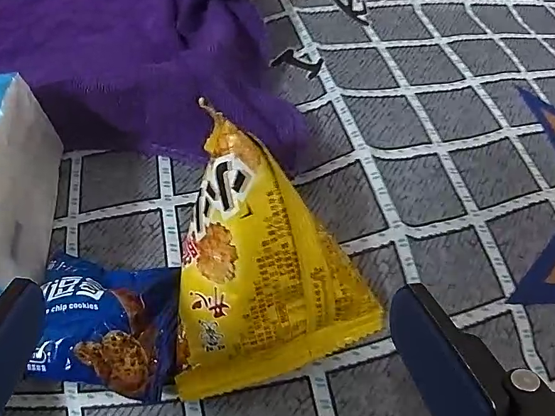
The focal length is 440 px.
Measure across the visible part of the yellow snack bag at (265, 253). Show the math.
True size ≈ 5.1 cm
Edges: (182, 249), (346, 257)
Size in pixels = √((346 - 182)² + (257 - 249)²) = 164 px
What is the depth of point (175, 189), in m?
0.187
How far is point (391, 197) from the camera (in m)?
0.167
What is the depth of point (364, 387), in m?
0.125
